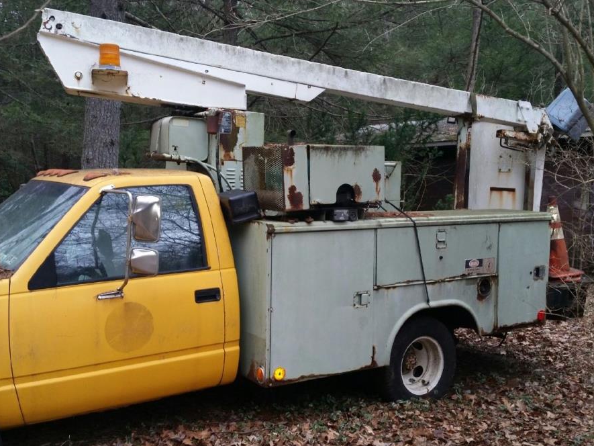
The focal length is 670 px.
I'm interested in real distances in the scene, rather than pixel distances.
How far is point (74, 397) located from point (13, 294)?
0.80m

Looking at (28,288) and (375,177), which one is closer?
(28,288)

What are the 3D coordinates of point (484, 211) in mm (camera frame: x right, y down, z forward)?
(1912, -120, 6930)

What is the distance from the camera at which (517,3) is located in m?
8.12

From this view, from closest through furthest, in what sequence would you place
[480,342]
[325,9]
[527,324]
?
[527,324]
[480,342]
[325,9]

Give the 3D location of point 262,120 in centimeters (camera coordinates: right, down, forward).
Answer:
(-31, -92, 603)

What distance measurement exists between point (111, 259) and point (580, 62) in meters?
3.46

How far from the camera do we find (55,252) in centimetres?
428

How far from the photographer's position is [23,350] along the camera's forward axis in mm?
4116

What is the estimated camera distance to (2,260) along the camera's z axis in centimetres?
432

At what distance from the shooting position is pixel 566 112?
8074mm

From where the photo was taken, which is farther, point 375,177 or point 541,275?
point 541,275

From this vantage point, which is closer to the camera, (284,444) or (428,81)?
(284,444)

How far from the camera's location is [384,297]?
5.59 meters

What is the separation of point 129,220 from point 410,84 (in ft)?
11.9

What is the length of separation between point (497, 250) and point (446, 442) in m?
2.02

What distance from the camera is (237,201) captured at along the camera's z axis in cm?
497

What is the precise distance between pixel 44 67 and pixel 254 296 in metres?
12.3

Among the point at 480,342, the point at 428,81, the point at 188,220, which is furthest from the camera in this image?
the point at 428,81

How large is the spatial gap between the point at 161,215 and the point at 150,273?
63 cm

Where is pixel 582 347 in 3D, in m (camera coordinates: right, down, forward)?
(3.47, 1.51, 8.26)

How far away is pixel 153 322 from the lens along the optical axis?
4.57 metres

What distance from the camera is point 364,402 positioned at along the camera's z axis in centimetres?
586
